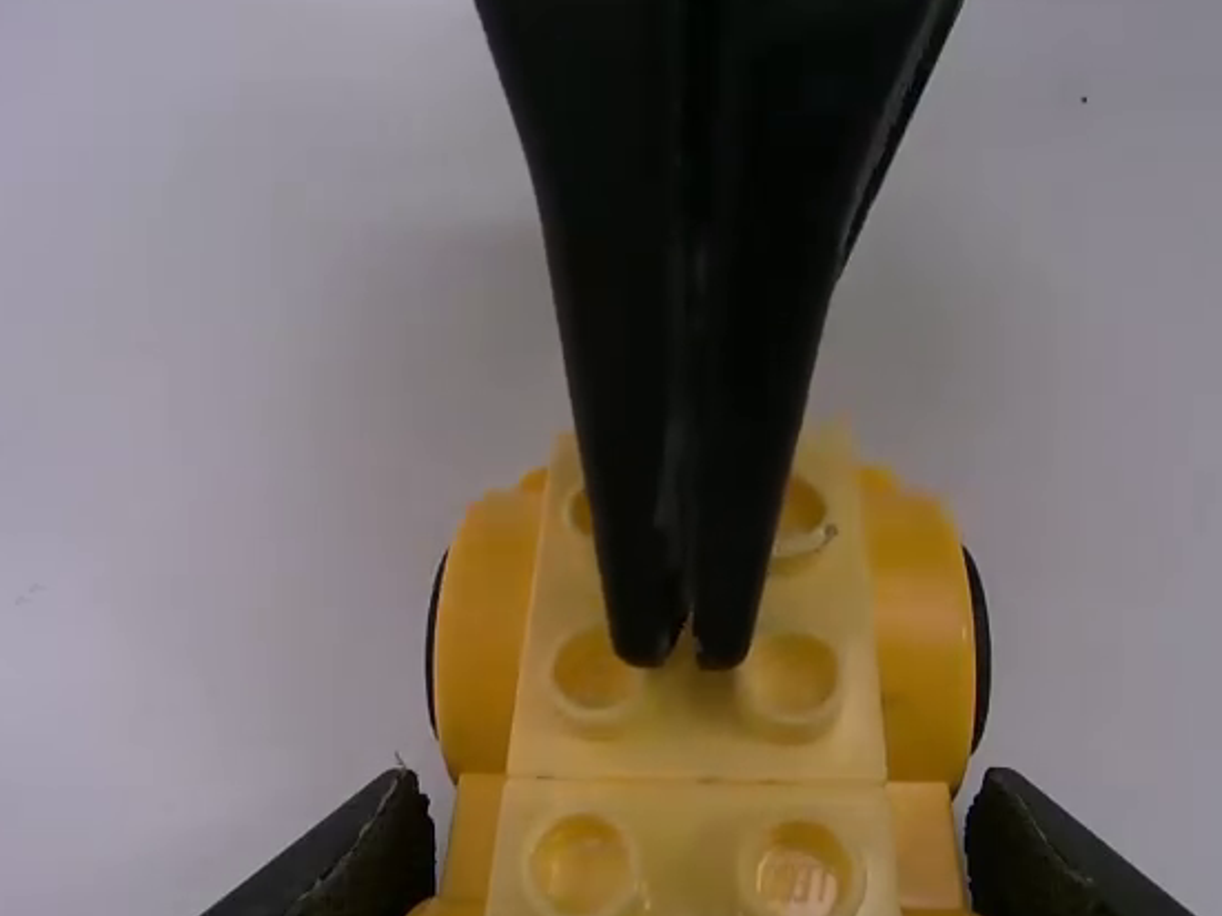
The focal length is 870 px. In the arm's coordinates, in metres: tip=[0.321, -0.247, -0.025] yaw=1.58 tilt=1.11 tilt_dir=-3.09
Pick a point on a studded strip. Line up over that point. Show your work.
Studded strip: at (695, 746)
Going straight down, the gripper lands at: (684, 823)
Gap right in the image ≈ 0.004 m
Gap up in the image ≈ -0.004 m
Image right, in the arm's axes = (cos(yaw), sin(yaw)) = (cos(1.58), sin(1.58)) = (-0.009, 1.000)
Image up, in the arm's axes = (-sin(yaw), cos(yaw)) = (-1.000, -0.009)
Move = gap right * image right + gap up * image up = 0.004 * (-0.009, 1.000) + (-0.004) * (-1.000, -0.009) = (0.004, 0.004) m
New position = tip + move = (0.321, -0.247) + (0.004, 0.004) = (0.325, -0.243) m
Distance to move = sqrt(0.004^2 + 0.004^2) = 0.006 m
Lined up before moving (within 0.02 m)? 0.006 < 0.02, so yes
